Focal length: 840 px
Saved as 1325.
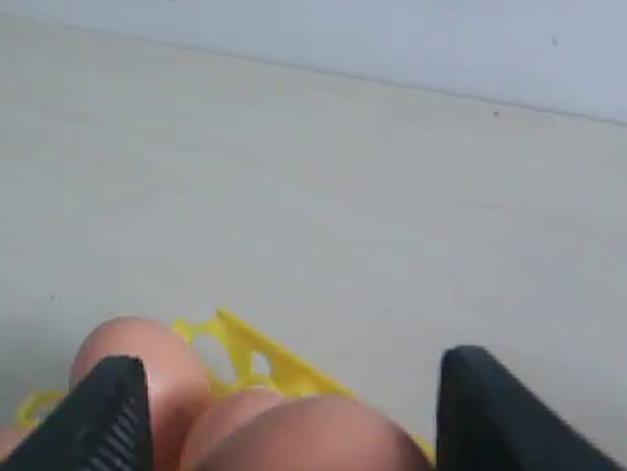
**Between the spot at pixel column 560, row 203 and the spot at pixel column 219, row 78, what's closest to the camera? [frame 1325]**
The spot at pixel column 560, row 203.

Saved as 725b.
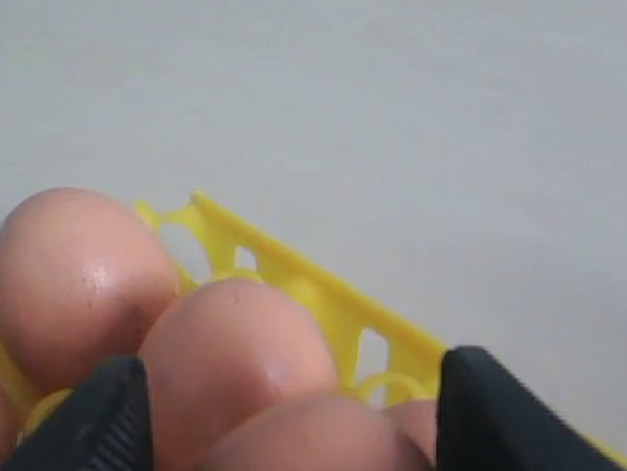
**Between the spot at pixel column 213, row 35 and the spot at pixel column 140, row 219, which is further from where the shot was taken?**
The spot at pixel column 213, row 35.

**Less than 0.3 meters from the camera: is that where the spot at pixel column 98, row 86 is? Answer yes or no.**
No.

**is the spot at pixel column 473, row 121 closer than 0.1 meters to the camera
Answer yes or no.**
No.

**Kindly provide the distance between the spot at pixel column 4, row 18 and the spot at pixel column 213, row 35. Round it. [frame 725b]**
About 0.11 meters.

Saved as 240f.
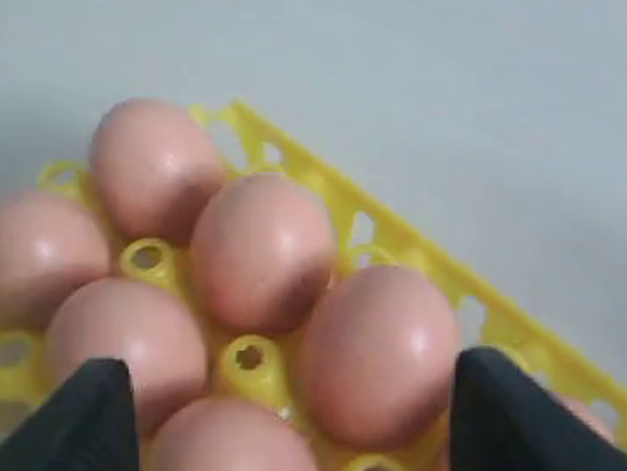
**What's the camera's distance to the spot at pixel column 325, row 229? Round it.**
About 0.24 meters.

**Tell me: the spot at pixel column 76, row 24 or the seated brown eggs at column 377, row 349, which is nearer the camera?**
The seated brown eggs at column 377, row 349.

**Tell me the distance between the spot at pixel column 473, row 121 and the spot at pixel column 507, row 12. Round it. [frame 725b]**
About 0.08 meters.

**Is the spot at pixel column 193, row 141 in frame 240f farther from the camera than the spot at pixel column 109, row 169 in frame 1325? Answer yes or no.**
No.

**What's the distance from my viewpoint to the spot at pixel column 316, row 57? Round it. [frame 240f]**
About 0.38 meters.

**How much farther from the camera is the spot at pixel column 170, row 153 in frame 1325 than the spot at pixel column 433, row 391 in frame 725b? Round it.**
0.27 meters.

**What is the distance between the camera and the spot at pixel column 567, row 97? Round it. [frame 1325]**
About 0.46 meters.

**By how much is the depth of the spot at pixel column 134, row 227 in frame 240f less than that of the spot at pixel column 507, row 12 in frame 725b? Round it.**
0.12 meters.

